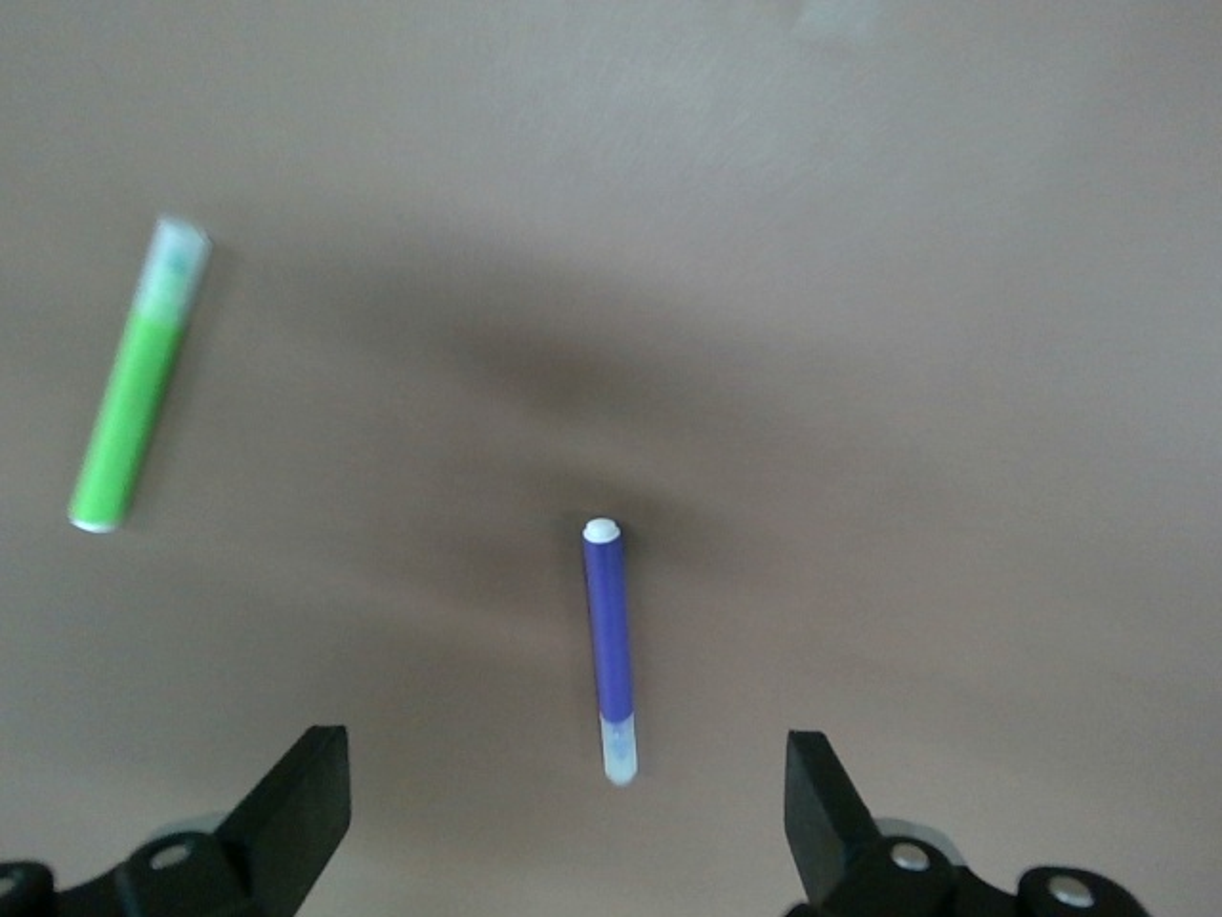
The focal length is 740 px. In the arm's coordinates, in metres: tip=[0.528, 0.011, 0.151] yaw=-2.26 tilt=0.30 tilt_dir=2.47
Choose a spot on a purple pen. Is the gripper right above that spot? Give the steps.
Purple pen: pixel (604, 545)
Spot straight below the gripper: (588, 482)
Error right in the image ≈ 0.006 m
Error up in the image ≈ -0.023 m
Image right, in the arm's axes = (cos(yaw), sin(yaw)) = (cos(-2.26), sin(-2.26)) = (-0.636, -0.772)
Image up, in the arm's axes = (-sin(yaw), cos(yaw)) = (0.772, -0.636)
Move = error right × image right + error up × image up = 0.006 × (-0.636, -0.772) + (-0.023) × (0.772, -0.636) = (-0.022, 0.010) m
Target = tip + move = (0.528, 0.011) + (-0.022, 0.010) = (0.506, 0.021) m
Distance to move = √((-0.022)² + 0.010²) = 0.024 m
Lined up (within 0.02 m)? 0.024 ≥ 0.02, so no
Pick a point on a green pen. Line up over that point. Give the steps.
Green pen: pixel (176, 258)
Spot straight below the gripper: (588, 482)
Error right in the image ≈ -0.146 m
Error up in the image ≈ 0.092 m
Image right, in the arm's axes = (cos(yaw), sin(yaw)) = (cos(-2.26), sin(-2.26)) = (-0.636, -0.772)
Image up, in the arm's axes = (-sin(yaw), cos(yaw)) = (0.772, -0.636)
Move = error right × image right + error up × image up = -0.146 × (-0.636, -0.772) + 0.092 × (0.772, -0.636) = (0.164, 0.054) m
Target = tip + move = (0.528, 0.011) + (0.164, 0.054) = (0.692, 0.065) m
Distance to move = √(0.164² + 0.054²) = 0.173 m
Lined up before the move (within 0.02 m)? 0.173 ≥ 0.02, so no
